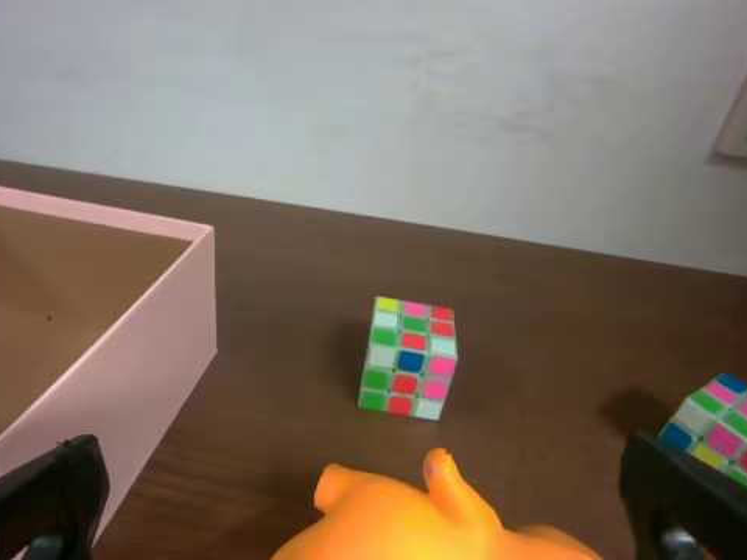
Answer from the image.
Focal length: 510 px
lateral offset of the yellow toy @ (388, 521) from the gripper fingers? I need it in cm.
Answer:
right by 1.5 centimetres
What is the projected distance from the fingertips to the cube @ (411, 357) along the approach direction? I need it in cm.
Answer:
19.5 centimetres
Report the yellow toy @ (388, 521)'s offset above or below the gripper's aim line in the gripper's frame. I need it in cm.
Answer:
down by 10.4 centimetres
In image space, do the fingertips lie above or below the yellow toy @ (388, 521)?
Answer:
above
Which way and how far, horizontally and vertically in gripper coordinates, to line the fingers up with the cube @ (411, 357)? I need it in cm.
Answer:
right by 3.7 centimetres; down by 10.4 centimetres
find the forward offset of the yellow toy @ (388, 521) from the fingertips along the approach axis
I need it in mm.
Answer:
73 millimetres
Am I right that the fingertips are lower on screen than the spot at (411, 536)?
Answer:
no
